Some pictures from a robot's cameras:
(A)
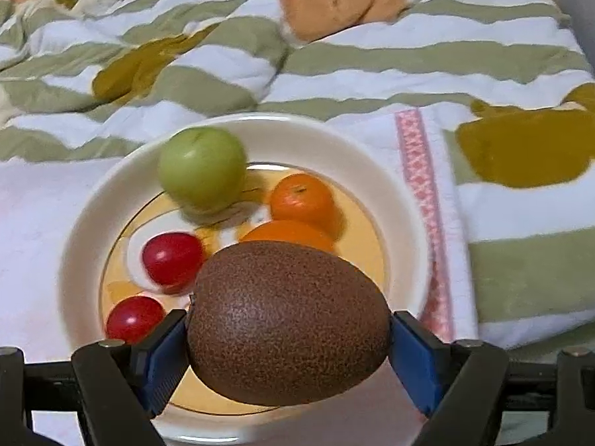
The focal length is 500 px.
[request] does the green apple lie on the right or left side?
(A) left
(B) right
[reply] A
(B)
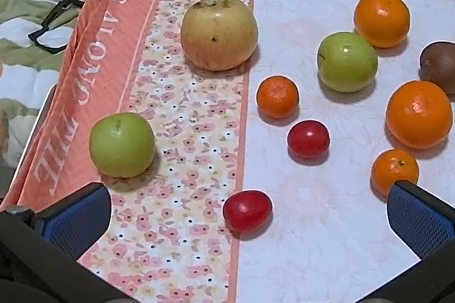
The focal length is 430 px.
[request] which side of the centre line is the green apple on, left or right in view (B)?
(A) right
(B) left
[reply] A
